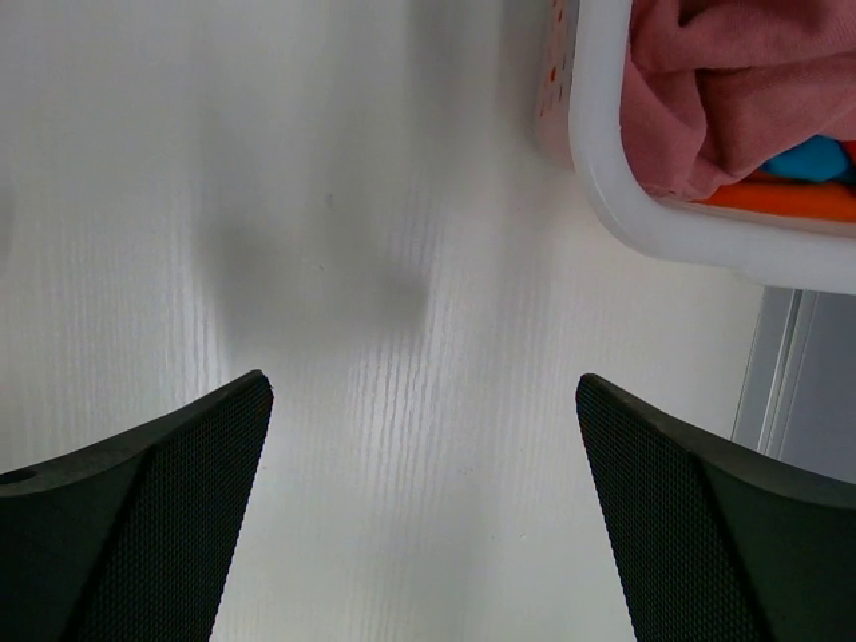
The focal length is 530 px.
The approach-axis offset between the TCP and the white plastic basket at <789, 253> is 0.031 metres.
The lateral move that lines the hand up with the red cloth at <732, 80> is 0.085 metres right.
Taken left-right from the claw, the white plastic basket is located 0.108 metres right.
Measured along the approach axis, the fingertips are short of the red cloth at <732, 80> by 0.059 metres.
